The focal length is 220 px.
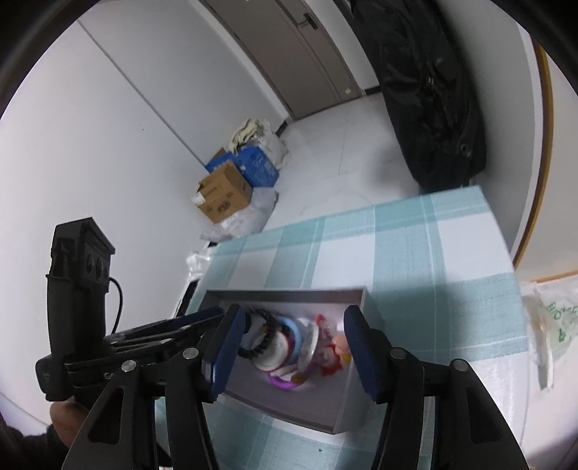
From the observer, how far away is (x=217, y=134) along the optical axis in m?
1.386

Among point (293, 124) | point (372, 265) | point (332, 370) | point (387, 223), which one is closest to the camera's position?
point (332, 370)

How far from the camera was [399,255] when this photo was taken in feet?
0.688

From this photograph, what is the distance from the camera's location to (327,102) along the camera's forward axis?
1.984 m

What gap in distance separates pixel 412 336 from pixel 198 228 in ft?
4.113

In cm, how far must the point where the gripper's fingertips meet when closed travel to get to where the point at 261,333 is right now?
9.1

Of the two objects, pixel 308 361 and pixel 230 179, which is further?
pixel 230 179

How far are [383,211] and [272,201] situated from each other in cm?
102.8

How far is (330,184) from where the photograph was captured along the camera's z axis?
3.681ft

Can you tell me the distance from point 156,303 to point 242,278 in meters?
0.893

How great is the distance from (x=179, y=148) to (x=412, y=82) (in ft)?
4.257

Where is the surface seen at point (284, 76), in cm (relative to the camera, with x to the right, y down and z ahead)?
(-10.8, -182.2, 180.8)

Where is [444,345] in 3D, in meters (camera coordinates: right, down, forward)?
(0.118, 0.074, 0.135)

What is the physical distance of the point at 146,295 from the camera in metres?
0.893

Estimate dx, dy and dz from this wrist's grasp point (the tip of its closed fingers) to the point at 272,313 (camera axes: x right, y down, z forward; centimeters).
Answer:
(-2.4, 2.9, 9.7)

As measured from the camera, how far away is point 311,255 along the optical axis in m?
0.279

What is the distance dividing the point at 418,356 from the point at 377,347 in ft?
0.344

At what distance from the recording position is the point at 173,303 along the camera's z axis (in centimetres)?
101.6

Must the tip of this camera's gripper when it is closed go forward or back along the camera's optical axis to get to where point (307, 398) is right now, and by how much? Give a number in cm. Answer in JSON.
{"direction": "forward", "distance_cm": 3.5}

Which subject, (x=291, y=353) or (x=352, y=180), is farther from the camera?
(x=352, y=180)

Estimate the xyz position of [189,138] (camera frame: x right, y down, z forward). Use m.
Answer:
(-0.672, -0.715, 1.173)

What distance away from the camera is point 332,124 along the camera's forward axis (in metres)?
1.666

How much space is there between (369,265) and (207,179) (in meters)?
1.154

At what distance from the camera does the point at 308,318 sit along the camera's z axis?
0.691 feet

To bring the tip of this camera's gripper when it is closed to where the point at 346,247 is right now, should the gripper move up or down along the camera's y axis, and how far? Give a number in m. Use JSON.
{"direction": "up", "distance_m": 0.040}

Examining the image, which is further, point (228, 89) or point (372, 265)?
point (228, 89)

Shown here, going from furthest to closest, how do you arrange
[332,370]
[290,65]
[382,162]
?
[290,65]
[382,162]
[332,370]
